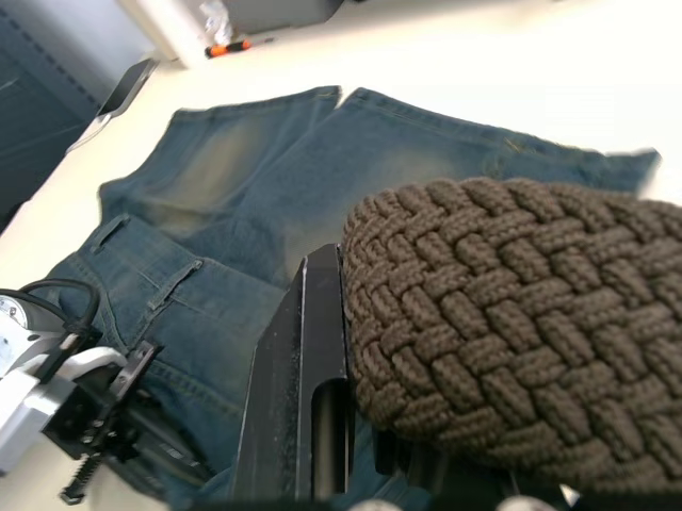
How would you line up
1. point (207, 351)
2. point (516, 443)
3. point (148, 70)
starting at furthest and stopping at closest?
point (148, 70)
point (207, 351)
point (516, 443)

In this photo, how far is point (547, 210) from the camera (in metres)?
0.06

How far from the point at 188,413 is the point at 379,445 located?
268 mm

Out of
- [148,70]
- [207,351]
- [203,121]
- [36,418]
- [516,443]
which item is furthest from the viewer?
[148,70]

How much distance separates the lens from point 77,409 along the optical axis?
23.2cm

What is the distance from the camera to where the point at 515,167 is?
11.88 inches

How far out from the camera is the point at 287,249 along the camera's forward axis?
345 mm

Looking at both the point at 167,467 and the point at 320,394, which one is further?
the point at 167,467

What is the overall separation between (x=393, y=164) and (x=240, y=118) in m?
0.23

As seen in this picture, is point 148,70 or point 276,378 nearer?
point 276,378

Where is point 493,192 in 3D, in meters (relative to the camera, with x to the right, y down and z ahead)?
(0.023, -0.009, 0.063)

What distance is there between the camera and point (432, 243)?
0.06m

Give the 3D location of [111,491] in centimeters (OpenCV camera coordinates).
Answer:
(-16.1, 16.8, 28.7)

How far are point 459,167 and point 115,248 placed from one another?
0.36 meters

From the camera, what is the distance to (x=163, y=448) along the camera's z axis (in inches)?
10.34

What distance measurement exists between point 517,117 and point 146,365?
32.4 cm

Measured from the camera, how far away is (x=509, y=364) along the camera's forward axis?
0.06m

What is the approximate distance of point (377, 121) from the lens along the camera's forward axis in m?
0.39

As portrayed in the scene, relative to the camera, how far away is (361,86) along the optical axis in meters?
0.44

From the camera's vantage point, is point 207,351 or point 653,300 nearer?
point 653,300

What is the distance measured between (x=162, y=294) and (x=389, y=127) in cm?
25.0

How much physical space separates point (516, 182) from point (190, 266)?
34.5 centimetres

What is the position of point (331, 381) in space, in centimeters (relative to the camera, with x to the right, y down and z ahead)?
(-0.1, 1.9, 6.1)
